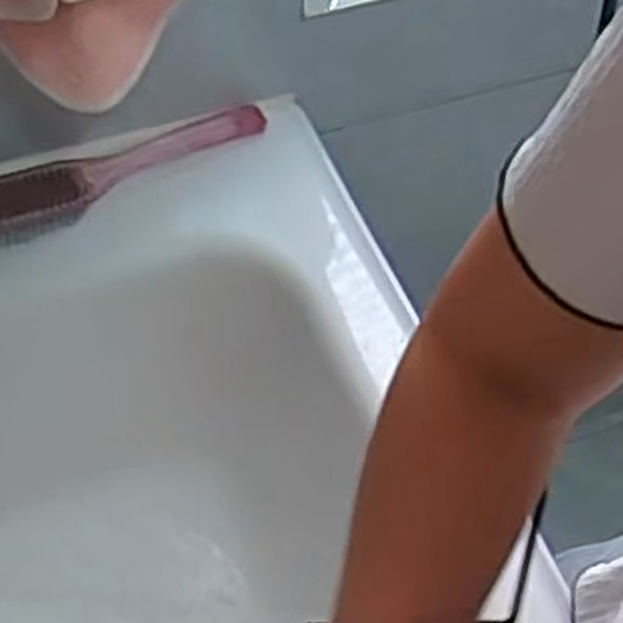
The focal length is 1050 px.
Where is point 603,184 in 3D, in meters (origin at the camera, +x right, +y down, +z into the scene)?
(0.099, -0.042, 0.358)

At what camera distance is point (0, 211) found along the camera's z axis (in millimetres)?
692

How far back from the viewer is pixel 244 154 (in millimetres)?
792

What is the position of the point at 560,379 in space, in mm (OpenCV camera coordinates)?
(99, 27, 416)

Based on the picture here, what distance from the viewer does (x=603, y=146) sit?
35.1 centimetres

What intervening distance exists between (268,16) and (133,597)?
423mm

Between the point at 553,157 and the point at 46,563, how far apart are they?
1.638 feet

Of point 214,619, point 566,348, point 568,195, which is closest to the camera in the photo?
point 568,195

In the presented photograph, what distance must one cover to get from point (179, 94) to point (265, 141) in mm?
72

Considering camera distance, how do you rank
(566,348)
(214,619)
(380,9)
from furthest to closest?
(380,9)
(214,619)
(566,348)

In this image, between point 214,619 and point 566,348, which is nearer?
point 566,348

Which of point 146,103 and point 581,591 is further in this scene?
point 146,103

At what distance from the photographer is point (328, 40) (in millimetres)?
799

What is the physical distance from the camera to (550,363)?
1.362 ft

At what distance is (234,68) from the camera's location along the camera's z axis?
0.786 m

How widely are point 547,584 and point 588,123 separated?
1.118 ft

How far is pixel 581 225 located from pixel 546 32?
21.05 inches

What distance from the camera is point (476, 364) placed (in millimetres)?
418

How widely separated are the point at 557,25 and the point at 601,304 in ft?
1.766

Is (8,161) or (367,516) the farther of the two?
(8,161)

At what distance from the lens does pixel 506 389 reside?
417 millimetres

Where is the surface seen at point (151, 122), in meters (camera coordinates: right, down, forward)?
(-0.119, -0.141, 0.790)

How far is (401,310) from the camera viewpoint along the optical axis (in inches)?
28.09
